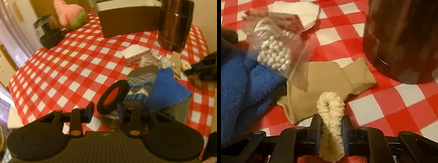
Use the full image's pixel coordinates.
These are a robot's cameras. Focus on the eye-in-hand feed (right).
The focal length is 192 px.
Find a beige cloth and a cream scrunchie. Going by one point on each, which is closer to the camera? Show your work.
Beige cloth: at (331, 76), depth ≈ 19.0 cm
Cream scrunchie: at (331, 122), depth ≈ 13.3 cm
Comparison: 13.3 < 19.0
Closer: cream scrunchie
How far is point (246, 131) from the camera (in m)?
0.16
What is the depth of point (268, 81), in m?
0.17
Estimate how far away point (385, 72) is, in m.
0.21
